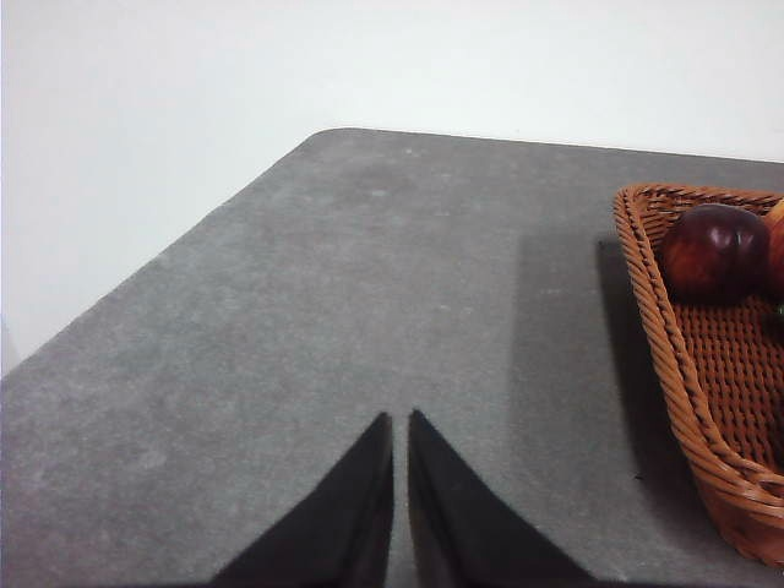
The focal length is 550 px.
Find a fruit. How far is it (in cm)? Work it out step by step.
Location: (714, 248)
Edge pixels: (714, 203), (714, 303)
Size in the image = 303 − 203 = 100 px
Physical size ≈ 6.2 cm
Depth = focal length × physical size / size in the image = 550 × 6.2 / 100 = 34.1 cm
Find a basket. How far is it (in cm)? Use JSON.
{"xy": [717, 354], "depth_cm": 32.3}
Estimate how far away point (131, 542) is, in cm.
22.4
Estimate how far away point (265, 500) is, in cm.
24.2
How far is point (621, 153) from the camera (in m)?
0.69
